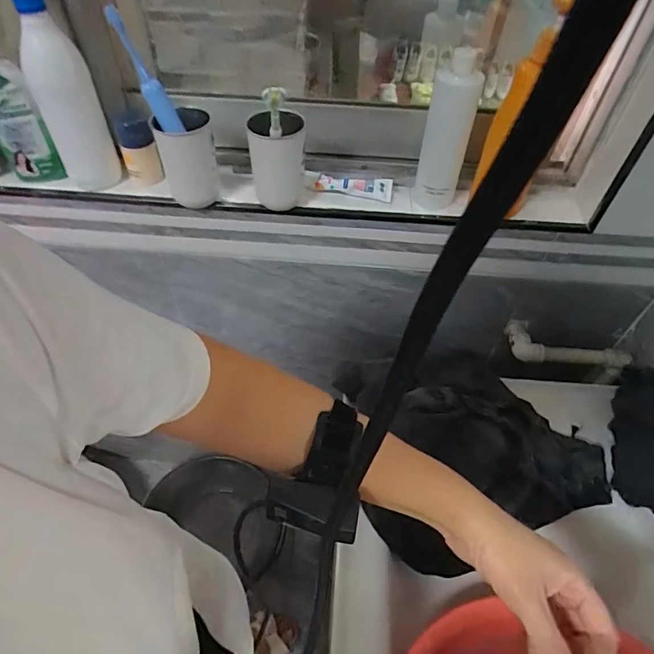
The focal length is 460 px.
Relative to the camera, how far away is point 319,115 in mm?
771

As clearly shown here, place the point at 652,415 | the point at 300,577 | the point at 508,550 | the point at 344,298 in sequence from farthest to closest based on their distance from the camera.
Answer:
the point at 300,577, the point at 344,298, the point at 652,415, the point at 508,550

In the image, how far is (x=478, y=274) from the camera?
782mm

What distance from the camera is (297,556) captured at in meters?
1.244

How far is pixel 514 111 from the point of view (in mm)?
646

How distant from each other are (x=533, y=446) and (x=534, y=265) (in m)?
0.305

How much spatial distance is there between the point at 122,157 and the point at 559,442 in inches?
29.44

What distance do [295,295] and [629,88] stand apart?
0.570 m

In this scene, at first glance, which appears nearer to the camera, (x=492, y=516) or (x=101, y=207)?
(x=492, y=516)

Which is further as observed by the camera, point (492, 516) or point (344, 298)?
point (344, 298)

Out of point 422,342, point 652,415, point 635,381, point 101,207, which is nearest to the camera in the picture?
point 422,342

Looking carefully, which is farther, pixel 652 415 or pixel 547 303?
pixel 547 303

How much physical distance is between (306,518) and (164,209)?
0.538 m

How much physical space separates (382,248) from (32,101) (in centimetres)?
52.8

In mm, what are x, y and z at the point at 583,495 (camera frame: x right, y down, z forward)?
(328, 216, 583)

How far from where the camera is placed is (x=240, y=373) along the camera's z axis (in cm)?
36.0

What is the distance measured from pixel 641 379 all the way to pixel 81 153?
86.1 cm

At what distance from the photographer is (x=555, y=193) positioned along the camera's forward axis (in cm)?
72.7

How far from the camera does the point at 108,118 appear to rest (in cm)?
65.0

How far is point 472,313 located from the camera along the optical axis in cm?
87.6

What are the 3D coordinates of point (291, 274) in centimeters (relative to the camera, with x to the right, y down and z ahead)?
(-6.2, -9.2, 79.6)

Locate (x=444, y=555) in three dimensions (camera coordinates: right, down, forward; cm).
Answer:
(14.6, 28.4, 56.7)

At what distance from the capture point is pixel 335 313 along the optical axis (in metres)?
0.860
